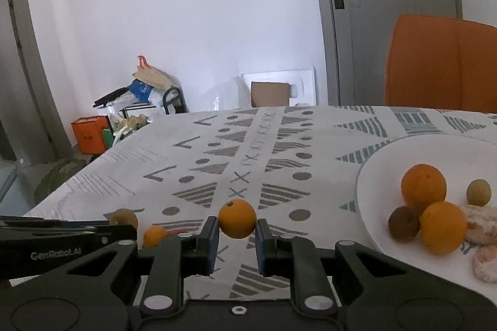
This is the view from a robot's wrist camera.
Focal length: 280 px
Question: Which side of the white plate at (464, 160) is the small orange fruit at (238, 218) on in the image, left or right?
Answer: left

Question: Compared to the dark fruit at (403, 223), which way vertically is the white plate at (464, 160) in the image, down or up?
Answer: up

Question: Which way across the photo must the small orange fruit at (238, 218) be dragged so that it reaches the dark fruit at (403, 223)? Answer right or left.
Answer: right

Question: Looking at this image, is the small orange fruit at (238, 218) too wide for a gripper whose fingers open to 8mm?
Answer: yes

